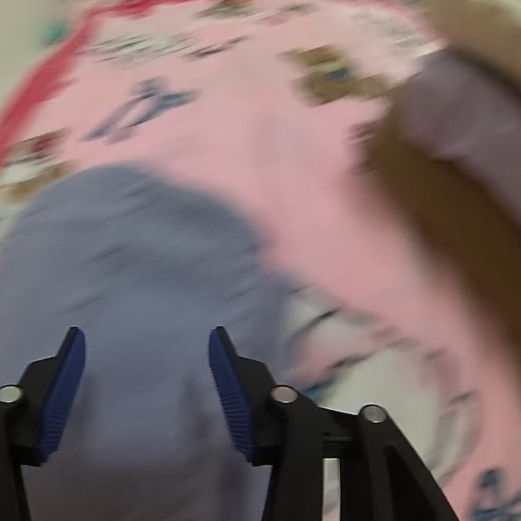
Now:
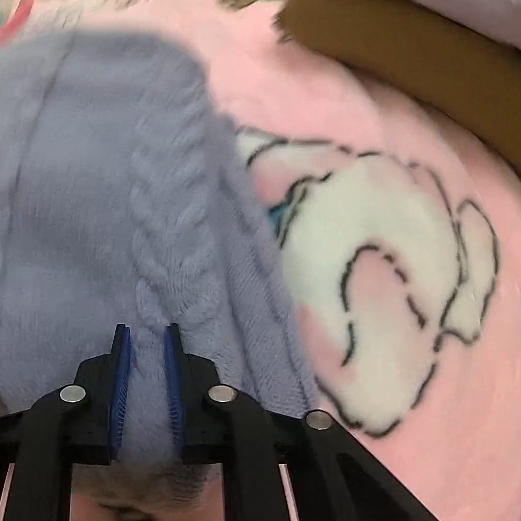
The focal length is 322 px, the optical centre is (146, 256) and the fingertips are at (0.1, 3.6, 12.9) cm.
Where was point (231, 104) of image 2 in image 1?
[291, 254]
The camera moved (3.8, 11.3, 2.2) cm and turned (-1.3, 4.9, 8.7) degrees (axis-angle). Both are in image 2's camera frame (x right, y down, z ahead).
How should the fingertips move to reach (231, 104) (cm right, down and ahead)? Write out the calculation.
Same point in image 1: (291, 254)
Lens distortion: too large to triangulate
Depth ≈ 27.0 cm
Right of the camera ≈ 8.0 cm
Down from the camera ≈ -14.4 cm
From the fingertips = (right, down, depth) − fingertips = (8.0, -14.4, 27.0) − (0.1, 3.6, 12.9) = (7.9, -18.0, 14.1) cm
Between the fingers? no
